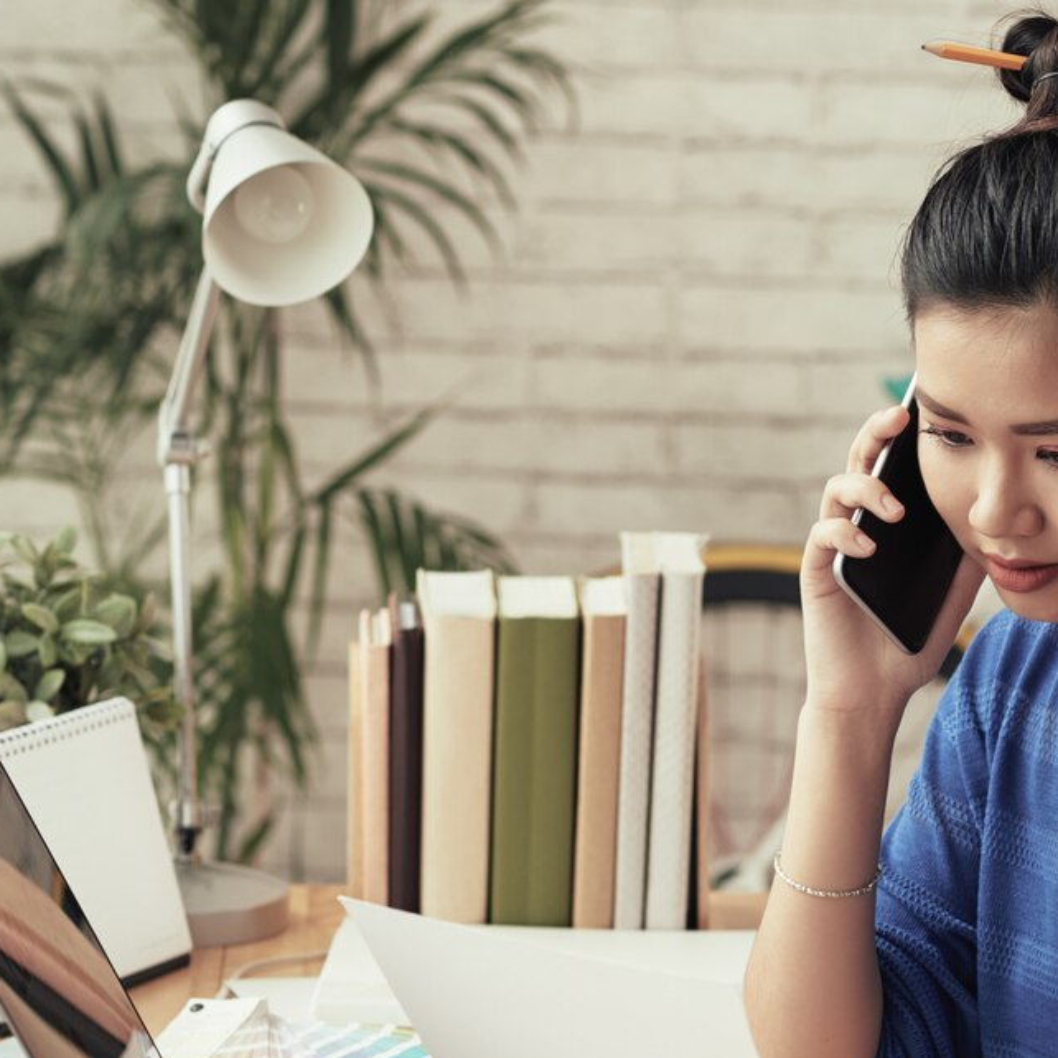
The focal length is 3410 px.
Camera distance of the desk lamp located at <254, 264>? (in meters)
2.170

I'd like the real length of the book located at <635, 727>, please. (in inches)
9.6

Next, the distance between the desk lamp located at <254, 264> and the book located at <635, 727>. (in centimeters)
38.9

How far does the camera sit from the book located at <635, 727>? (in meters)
2.097

